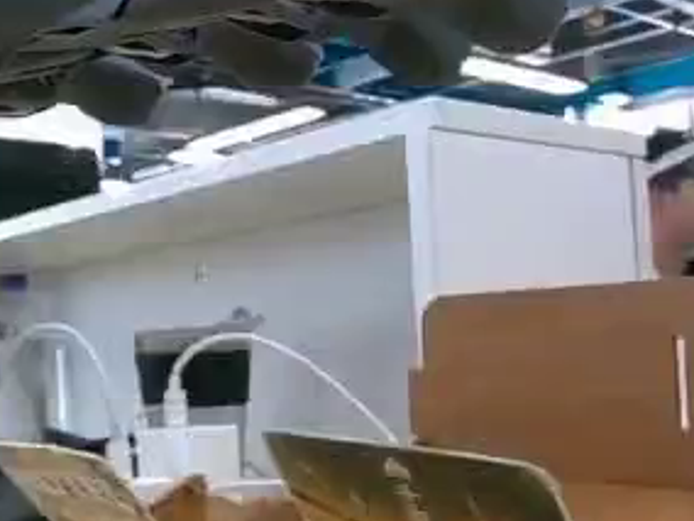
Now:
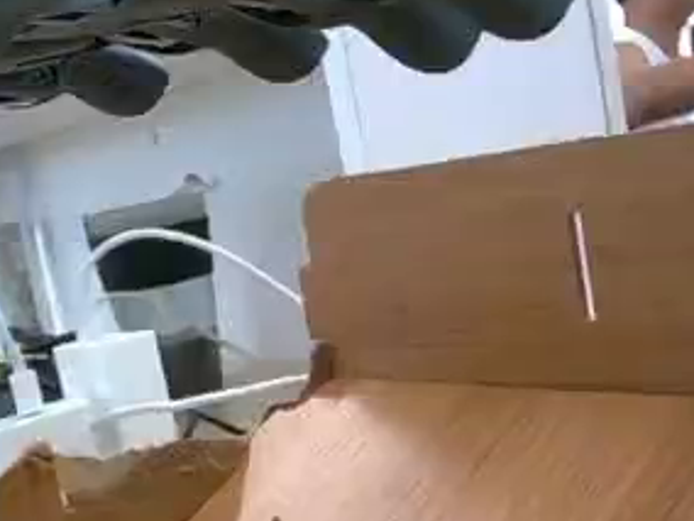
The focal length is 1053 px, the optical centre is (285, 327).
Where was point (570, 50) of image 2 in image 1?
[614, 238]
